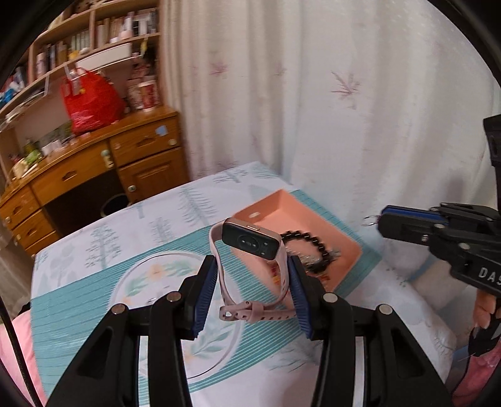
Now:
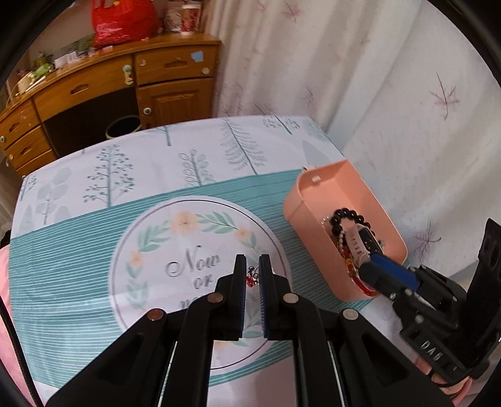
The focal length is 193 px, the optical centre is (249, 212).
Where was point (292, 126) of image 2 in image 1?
[240, 175]
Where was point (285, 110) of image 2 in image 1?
[244, 160]
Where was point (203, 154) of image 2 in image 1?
[166, 219]
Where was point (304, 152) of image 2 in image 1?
[250, 195]
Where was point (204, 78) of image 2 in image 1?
[172, 148]
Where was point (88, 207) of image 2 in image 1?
[89, 271]
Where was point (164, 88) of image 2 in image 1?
[141, 165]
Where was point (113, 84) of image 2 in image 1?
[97, 168]
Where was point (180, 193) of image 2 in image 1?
[152, 252]
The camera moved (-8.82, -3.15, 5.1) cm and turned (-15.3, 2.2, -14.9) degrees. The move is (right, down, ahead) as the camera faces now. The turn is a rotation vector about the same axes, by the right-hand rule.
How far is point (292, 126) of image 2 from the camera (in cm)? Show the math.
In image 1: (240, 175)
Lens distortion: too large to triangulate
Depth by eye ≈ 36.7 cm
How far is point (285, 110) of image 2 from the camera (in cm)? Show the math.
In image 1: (244, 160)
Lens distortion: too large to triangulate
Depth by eye ≈ 52.2 cm
